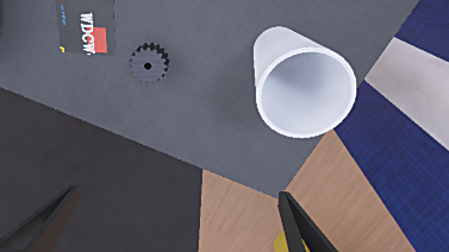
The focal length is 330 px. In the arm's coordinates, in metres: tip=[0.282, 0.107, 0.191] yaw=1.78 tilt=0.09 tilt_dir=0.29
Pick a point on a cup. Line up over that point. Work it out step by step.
Cup: pixel (300, 83)
Spot straight below the gripper: (202, 33)
Offset right in the image: about 0.087 m
Offset up in the image: about -0.033 m
Image right, in the arm's axes = (cos(yaw), sin(yaw)) = (cos(1.78), sin(1.78)) = (-0.208, 0.978)
Image up, in the arm's axes = (-sin(yaw), cos(yaw)) = (-0.978, -0.208)
Move = offset right * image right + offset up * image up = 0.087 * (-0.208, 0.978) + (-0.033) * (-0.978, -0.208) = (0.014, 0.092) m
Target = tip + move = (0.282, 0.107) + (0.014, 0.092) = (0.296, 0.199) m
Distance to move = sqrt(0.014^2 + 0.092^2) = 0.093 m
Lined up before moving (within 0.02 m)? 0.093 >= 0.02, so no
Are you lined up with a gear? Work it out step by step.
Gear: pixel (151, 57)
Spot straight below the gripper: (202, 33)
Offset right in the image: about -0.047 m
Offset up in the image: about -0.019 m
Image right, in the arm's axes = (cos(yaw), sin(yaw)) = (cos(1.78), sin(1.78)) = (-0.208, 0.978)
Image up, in the arm's axes = (-sin(yaw), cos(yaw)) = (-0.978, -0.208)
Move = offset right * image right + offset up * image up = -0.047 * (-0.208, 0.978) + (-0.019) * (-0.978, -0.208) = (0.028, -0.042) m
Target = tip + move = (0.282, 0.107) + (0.028, -0.042) = (0.310, 0.065) m
Distance to move = sqrt(0.028^2 + (-0.042)^2) = 0.050 m
Lined up (within 0.02 m)? 0.050 >= 0.02, so no
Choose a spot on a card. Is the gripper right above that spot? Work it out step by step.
Card: pixel (85, 6)
Spot straight below the gripper: (202, 33)
Offset right in the image: about -0.110 m
Offset up in the image: about 0.024 m
Image right, in the arm's axes = (cos(yaw), sin(yaw)) = (cos(1.78), sin(1.78)) = (-0.208, 0.978)
Image up, in the arm's axes = (-sin(yaw), cos(yaw)) = (-0.978, -0.208)
Move = offset right * image right + offset up * image up = -0.110 * (-0.208, 0.978) + 0.024 * (-0.978, -0.208) = (-0.001, -0.113) m
Target = tip + move = (0.282, 0.107) + (-0.001, -0.113) = (0.281, -0.006) m
Distance to move = sqrt((-0.001)^2 + (-0.113)^2) = 0.113 m
Lined up (within 0.02 m)? 0.113 >= 0.02, so no
